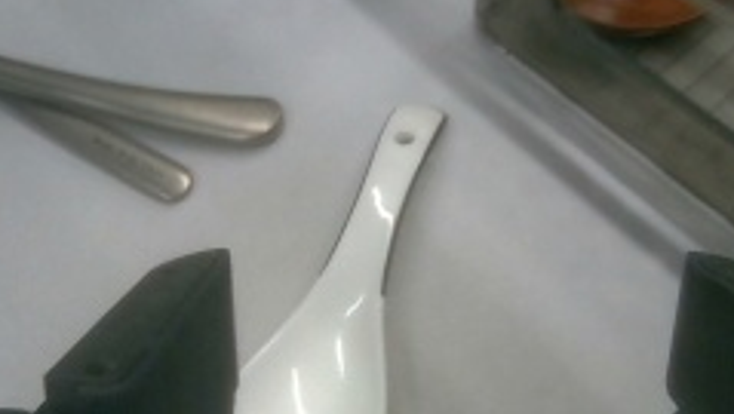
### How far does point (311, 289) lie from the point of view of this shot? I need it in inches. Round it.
7 in or so.

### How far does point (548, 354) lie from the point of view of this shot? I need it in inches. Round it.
7 in or so.

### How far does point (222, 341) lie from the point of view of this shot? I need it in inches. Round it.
4 in or so.

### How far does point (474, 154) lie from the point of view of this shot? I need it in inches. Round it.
8 in or so.

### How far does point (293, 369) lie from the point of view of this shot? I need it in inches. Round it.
7 in or so.

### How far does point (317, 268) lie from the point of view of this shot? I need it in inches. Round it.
8 in or so.

